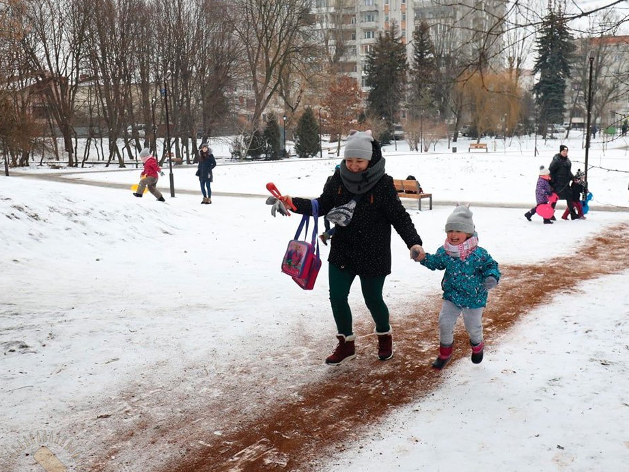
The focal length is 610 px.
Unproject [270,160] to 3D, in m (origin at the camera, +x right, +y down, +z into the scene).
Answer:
(-2.94, -5.06, 40.96)

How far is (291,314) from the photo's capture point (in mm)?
6611

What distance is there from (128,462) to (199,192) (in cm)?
1868

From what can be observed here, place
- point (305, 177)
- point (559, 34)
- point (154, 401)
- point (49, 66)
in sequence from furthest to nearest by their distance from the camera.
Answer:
1. point (49, 66)
2. point (305, 177)
3. point (559, 34)
4. point (154, 401)

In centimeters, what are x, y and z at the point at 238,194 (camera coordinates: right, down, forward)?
(-254, -140, 2066)

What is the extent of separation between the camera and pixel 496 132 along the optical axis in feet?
191

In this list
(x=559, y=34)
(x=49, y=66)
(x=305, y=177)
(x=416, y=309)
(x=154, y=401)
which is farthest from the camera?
(x=49, y=66)

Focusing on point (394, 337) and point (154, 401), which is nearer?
point (154, 401)

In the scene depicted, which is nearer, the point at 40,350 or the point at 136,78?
the point at 40,350

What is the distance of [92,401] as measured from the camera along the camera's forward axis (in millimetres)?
4427

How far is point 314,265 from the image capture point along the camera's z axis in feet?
16.7

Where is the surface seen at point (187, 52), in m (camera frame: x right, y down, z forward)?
(-7.96, -11.54, 38.82)

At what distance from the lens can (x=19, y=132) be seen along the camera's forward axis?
110 ft

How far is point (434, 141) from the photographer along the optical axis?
49.0 meters

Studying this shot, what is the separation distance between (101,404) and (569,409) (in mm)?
3268

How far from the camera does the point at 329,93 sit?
4932 centimetres

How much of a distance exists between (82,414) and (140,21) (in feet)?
124

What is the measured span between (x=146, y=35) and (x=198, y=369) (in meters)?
37.3

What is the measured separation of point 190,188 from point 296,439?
66.9 ft

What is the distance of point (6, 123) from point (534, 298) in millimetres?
31856

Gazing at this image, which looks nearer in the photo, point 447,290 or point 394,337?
point 447,290

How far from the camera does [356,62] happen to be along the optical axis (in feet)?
247

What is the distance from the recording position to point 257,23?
41888 mm
